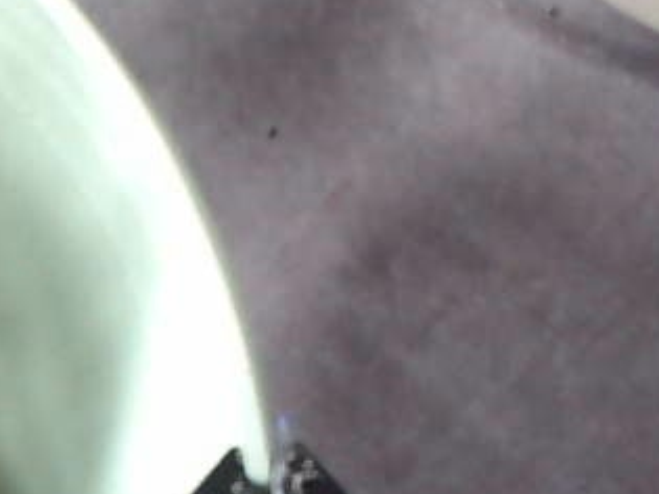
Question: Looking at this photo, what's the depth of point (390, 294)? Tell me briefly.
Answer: 0.357 meters, roughly.

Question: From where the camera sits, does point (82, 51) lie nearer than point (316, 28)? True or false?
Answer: true

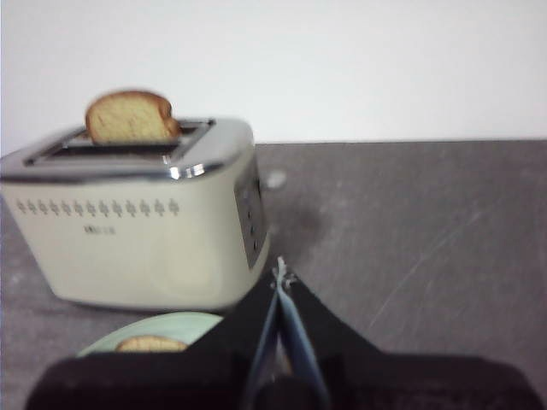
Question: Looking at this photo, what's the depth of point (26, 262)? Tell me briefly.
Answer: 0.547 meters, roughly.

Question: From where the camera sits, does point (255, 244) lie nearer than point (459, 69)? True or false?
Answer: true

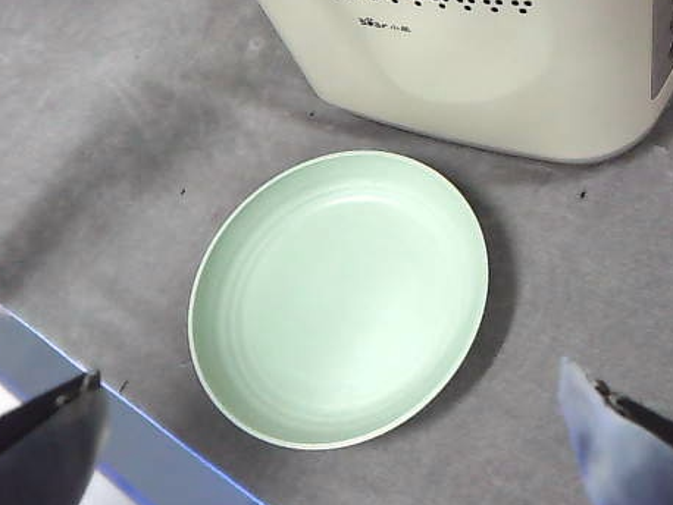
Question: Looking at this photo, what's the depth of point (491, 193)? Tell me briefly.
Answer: 0.423 meters, roughly.

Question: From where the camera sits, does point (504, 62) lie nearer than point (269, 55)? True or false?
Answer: true

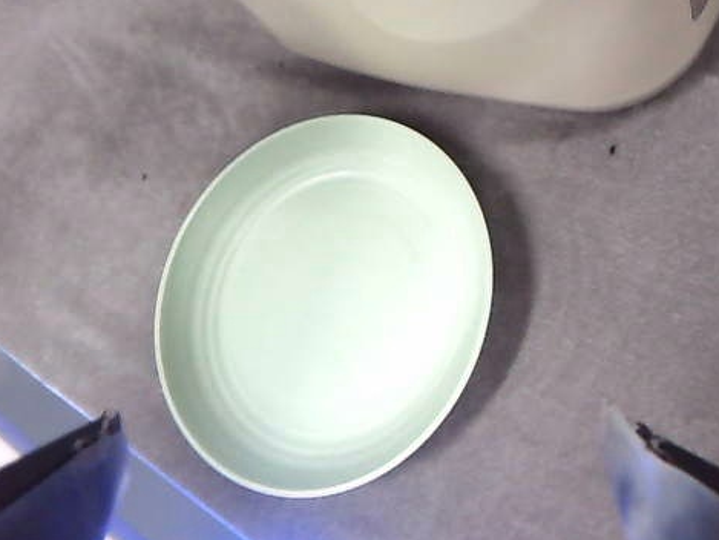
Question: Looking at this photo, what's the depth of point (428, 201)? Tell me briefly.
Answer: 0.353 meters, roughly.

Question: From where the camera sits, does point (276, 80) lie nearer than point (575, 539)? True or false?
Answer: false

